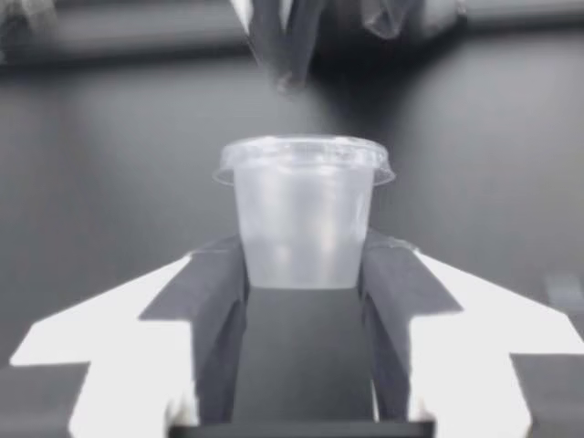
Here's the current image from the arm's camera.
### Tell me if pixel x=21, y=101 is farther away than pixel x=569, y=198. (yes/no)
Yes

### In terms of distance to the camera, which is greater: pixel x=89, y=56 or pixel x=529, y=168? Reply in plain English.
Pixel x=89, y=56.

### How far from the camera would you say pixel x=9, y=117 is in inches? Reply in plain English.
Looks like 21.4 inches.

